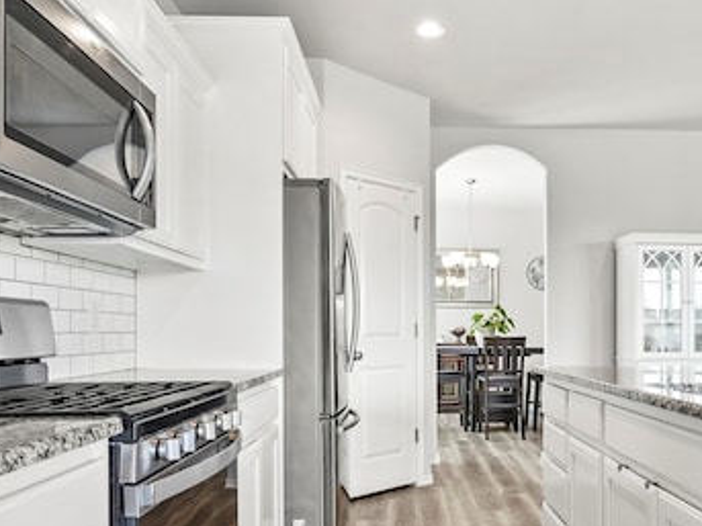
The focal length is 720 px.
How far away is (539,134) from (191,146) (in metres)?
3.73

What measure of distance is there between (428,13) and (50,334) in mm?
2524

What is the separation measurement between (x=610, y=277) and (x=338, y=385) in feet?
11.2

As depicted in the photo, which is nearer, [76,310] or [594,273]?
[76,310]

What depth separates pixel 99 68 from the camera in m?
1.68

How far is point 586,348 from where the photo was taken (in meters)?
5.63

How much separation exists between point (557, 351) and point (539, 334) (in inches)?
150

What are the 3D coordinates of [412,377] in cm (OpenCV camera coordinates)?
(41, 75, 465)

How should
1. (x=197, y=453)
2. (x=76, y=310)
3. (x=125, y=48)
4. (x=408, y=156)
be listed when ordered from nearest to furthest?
(x=197, y=453) < (x=125, y=48) < (x=76, y=310) < (x=408, y=156)

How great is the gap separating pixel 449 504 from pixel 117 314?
7.45 ft

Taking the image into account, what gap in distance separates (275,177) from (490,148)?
10.6 ft

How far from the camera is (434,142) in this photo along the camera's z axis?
19.0 ft

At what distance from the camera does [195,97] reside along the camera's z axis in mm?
2841

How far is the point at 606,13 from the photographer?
11.9 ft

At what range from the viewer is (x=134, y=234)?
205cm

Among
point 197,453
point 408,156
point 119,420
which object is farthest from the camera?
point 408,156

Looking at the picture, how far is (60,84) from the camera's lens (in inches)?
59.4

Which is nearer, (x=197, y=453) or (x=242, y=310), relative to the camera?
(x=197, y=453)

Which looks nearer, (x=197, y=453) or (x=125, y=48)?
(x=197, y=453)

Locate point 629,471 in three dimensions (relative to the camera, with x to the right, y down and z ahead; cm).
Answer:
(75, 56, 184)

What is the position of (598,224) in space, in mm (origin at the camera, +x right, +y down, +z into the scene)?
(2043, -318, 5721)

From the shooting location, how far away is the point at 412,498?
422 cm

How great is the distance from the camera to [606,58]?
13.8 feet
